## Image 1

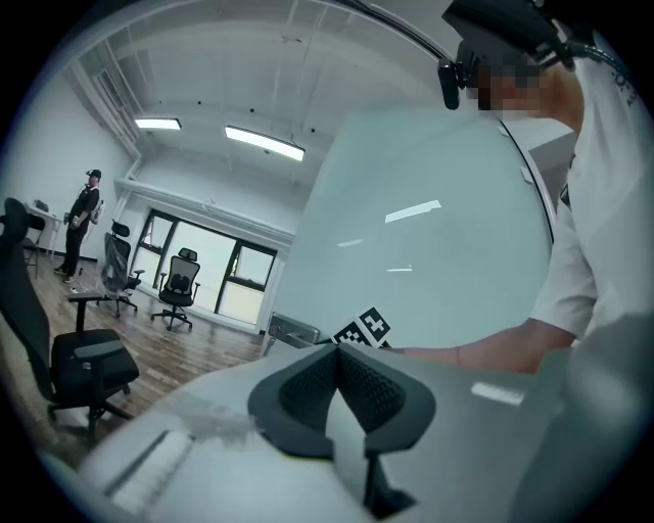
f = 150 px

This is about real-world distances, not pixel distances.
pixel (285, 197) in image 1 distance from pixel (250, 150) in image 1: 1.1 m
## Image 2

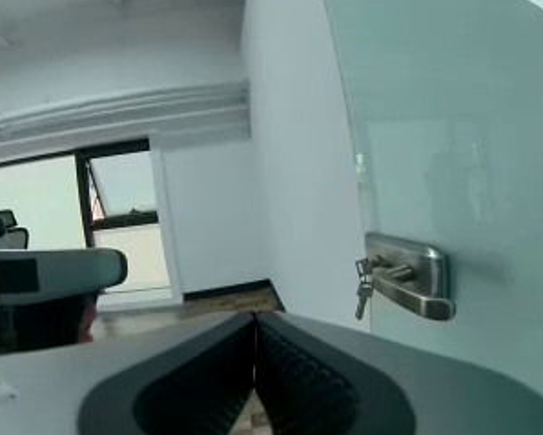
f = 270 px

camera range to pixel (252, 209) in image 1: 2.7 m
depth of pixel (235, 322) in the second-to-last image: 2.6 m
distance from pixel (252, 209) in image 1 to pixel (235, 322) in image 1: 2.2 m
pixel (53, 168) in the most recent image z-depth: 2.4 m
